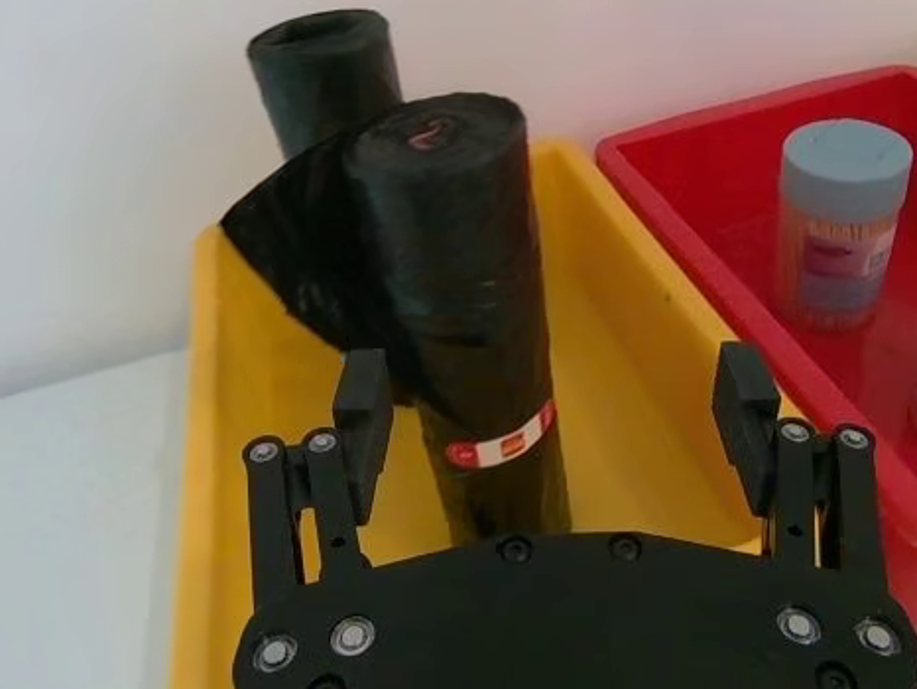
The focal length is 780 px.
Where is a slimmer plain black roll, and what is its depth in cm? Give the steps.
Pixel: (323, 75)
Edge pixels: (263, 99), (392, 50)
Span in pixels = sqrt((392 - 263)**2 + (99 - 50)**2) = 138 px
Physical span ~ 4.6 cm
Depth = focal length * physical span / span in pixels = 780 * 4.6 / 138 = 26.0 cm
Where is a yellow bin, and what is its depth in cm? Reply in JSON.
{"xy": [227, 467], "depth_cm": 25.1}
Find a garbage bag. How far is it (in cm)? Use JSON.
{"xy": [463, 270], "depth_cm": 18.4}
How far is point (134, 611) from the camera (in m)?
0.285
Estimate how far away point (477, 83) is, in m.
0.368
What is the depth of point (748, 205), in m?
0.415
